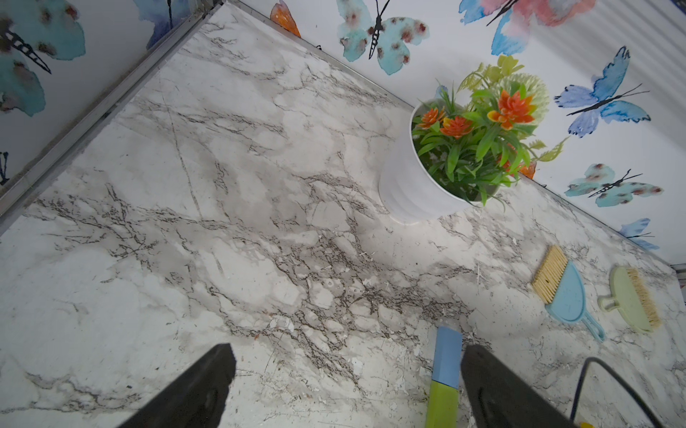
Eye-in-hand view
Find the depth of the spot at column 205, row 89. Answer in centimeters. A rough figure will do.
32 cm.
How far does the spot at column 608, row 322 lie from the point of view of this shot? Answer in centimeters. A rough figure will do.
44 cm.
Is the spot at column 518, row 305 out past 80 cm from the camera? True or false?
False.
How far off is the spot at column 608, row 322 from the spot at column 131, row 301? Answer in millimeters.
722 mm.
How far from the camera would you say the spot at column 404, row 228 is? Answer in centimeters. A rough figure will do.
36 cm.
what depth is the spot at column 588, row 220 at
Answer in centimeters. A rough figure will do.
52 cm.
